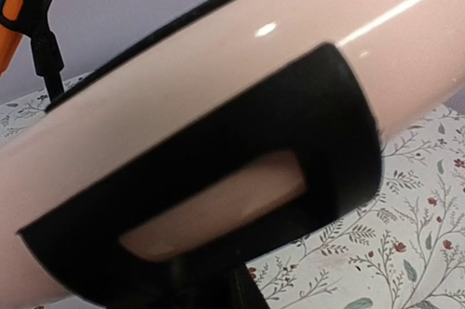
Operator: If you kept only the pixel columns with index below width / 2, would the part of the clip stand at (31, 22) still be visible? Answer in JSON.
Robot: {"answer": "yes"}
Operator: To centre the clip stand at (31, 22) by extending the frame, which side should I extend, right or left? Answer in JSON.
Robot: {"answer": "left"}
